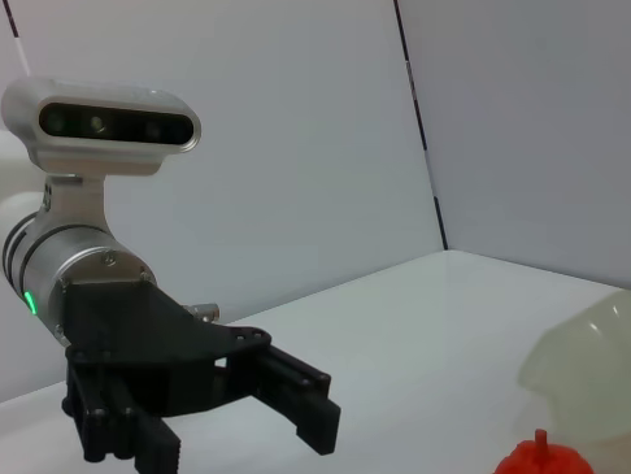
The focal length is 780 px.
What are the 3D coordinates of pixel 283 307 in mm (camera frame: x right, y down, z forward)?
(-37, 81, 898)

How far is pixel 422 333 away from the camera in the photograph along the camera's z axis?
71.3cm

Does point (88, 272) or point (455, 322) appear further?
point (455, 322)

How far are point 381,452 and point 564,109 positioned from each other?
14.35 inches

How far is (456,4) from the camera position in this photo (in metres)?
0.809

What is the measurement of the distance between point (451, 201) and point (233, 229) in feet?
0.854

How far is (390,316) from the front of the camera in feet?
2.556

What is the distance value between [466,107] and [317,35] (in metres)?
0.185

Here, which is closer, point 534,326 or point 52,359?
point 534,326

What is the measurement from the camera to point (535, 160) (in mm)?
765

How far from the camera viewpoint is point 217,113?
86.0cm

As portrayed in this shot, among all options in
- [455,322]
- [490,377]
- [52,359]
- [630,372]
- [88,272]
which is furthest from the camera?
[52,359]

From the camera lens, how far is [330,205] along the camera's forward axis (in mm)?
920

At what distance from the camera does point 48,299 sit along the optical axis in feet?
1.170

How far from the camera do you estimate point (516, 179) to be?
2.635 feet

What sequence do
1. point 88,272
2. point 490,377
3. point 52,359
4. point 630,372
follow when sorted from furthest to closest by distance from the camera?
point 52,359
point 490,377
point 630,372
point 88,272

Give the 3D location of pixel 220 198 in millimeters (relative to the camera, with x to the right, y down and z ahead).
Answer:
(-106, -43, 875)

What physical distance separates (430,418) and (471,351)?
116 millimetres

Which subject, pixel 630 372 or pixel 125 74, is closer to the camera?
pixel 630 372

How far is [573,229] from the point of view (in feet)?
2.439

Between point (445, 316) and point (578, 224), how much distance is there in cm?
14.8

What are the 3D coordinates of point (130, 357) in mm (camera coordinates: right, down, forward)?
(-69, 45, 292)

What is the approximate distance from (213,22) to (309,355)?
1.222ft
